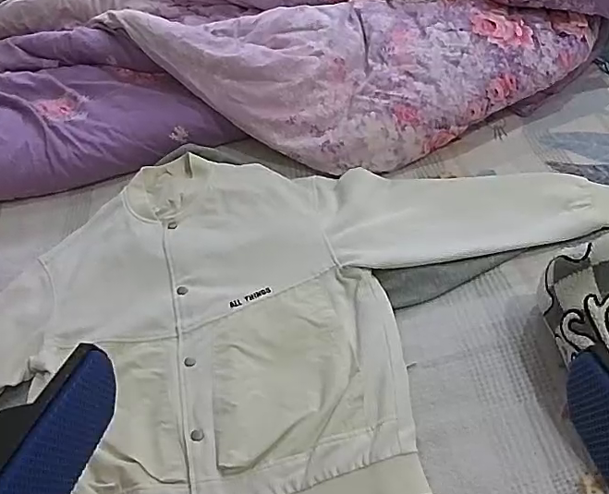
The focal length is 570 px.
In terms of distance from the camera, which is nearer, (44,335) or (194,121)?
(44,335)

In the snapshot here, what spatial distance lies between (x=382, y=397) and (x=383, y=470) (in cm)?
9.5

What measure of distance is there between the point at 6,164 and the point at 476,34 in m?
0.960

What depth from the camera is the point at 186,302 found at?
822 mm

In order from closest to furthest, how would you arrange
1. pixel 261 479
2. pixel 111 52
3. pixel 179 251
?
pixel 261 479
pixel 179 251
pixel 111 52

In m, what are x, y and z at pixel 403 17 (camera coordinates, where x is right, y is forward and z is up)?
(0.191, 1.033, 0.447)

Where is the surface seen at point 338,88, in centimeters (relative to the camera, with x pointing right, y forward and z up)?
(6.0, 99.2, 28.5)

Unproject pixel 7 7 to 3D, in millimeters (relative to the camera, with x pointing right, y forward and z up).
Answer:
(-864, 1364, 660)

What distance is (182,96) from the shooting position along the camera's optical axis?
107.8 centimetres

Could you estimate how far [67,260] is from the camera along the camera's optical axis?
0.911 m

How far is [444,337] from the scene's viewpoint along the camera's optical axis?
2.404 ft

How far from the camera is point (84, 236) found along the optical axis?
3.094 ft

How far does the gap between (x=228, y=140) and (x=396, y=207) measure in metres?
0.358

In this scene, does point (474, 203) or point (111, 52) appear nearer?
point (474, 203)

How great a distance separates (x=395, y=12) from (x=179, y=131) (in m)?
0.484

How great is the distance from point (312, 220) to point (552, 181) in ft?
1.328

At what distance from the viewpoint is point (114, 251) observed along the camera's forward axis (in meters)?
0.900

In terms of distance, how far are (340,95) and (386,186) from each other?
0.191 meters

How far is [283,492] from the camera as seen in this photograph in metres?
0.610

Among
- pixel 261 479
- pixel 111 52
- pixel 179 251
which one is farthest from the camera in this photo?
pixel 111 52

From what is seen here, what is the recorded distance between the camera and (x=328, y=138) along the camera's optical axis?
96.5 centimetres

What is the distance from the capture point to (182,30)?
107.4cm

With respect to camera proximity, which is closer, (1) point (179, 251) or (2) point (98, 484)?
(2) point (98, 484)
